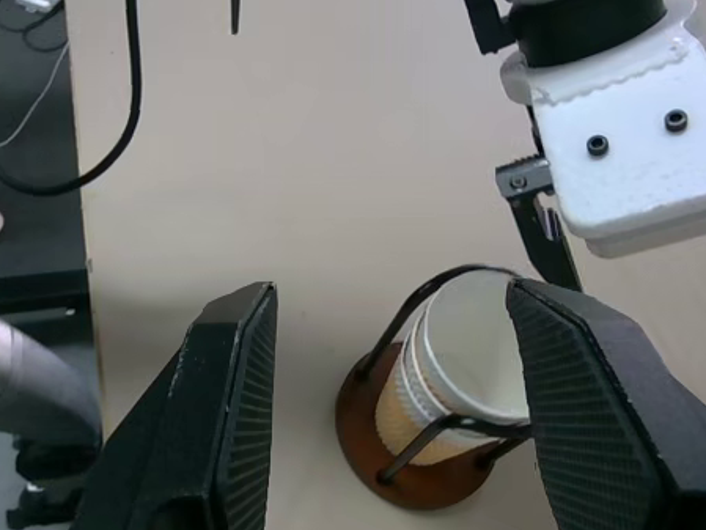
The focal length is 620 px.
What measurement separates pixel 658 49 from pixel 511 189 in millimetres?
71

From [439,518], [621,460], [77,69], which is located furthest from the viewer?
[77,69]

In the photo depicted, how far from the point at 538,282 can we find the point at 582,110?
0.104 metres

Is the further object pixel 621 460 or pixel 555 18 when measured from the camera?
pixel 555 18

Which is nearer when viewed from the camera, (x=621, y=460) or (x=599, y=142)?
(x=621, y=460)

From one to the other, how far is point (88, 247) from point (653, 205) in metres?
0.345

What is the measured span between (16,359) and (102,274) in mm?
235

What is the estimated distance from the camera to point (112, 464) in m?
0.063

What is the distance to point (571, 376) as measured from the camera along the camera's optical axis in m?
0.079

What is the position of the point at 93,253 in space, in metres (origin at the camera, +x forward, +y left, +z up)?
(0.400, 0.170, 0.007)

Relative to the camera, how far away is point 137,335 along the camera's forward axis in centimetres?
38.2

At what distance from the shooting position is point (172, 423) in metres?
0.065

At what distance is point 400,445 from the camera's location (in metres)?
0.351

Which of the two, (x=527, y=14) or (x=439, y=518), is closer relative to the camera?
(x=527, y=14)

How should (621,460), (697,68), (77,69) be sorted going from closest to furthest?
(621,460) < (697,68) < (77,69)

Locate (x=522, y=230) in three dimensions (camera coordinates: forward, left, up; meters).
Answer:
(0.247, -0.066, 0.014)

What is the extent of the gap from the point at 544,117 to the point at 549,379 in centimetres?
12.4

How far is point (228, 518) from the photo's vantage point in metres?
0.062

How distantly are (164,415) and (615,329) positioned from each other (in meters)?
0.054

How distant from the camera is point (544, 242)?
249mm

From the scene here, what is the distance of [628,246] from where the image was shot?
0.181m

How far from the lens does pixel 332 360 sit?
0.402 metres

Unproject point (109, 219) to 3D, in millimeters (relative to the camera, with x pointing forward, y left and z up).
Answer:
(414, 165, 31)
